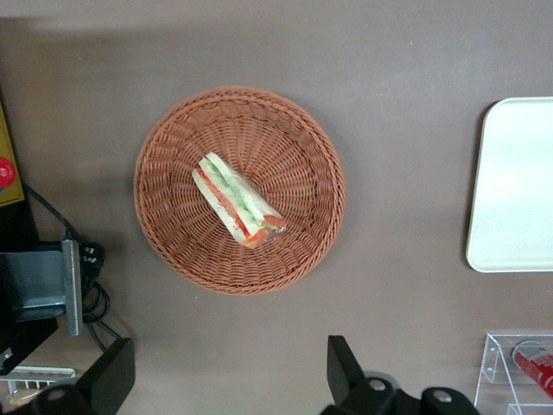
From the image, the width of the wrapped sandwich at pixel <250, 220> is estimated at 6.0 centimetres.
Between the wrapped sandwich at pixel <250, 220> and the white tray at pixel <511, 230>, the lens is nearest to the wrapped sandwich.
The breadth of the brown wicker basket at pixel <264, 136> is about 29.6 centimetres.
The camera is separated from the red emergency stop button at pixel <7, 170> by 48.5 centimetres.
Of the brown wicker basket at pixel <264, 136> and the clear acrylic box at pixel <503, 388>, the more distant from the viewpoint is the clear acrylic box.
